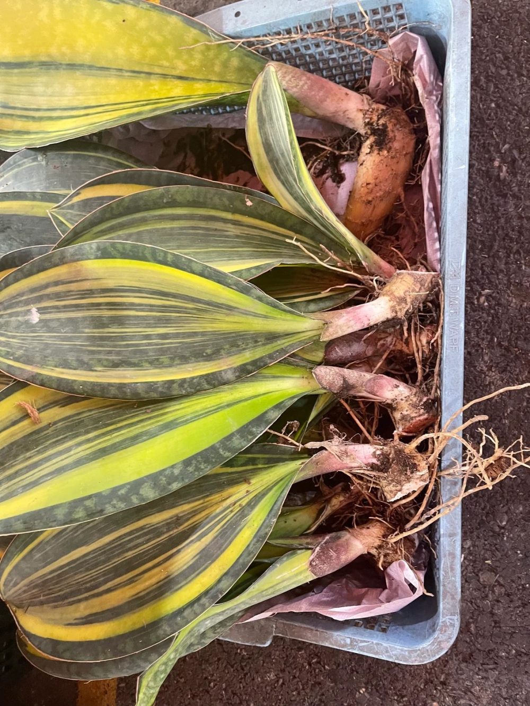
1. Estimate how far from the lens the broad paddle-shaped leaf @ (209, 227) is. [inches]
15.9in
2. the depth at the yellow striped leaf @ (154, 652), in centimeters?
38.4cm
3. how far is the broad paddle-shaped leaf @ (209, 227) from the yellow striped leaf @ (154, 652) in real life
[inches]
8.8in
